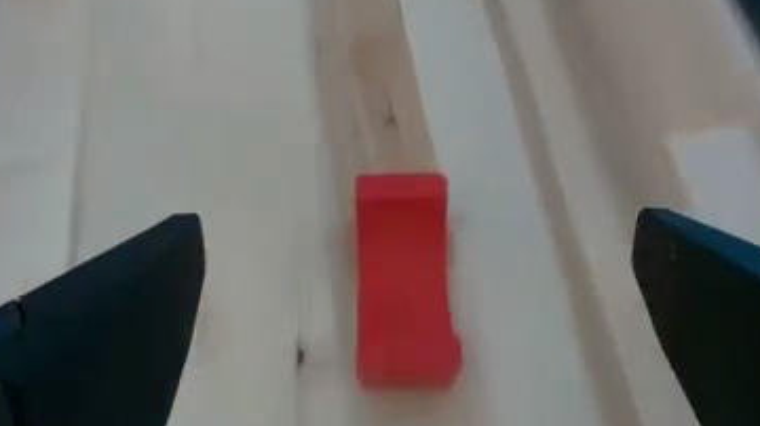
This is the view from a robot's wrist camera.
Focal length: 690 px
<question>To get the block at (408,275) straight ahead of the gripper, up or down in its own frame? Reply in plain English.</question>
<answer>For pointing at the block at (408,275), the required vertical shift in gripper coordinates is down.</answer>
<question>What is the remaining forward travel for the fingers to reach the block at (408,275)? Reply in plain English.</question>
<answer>The axial distance from the jaws to the block at (408,275) is 9.1 cm.</answer>
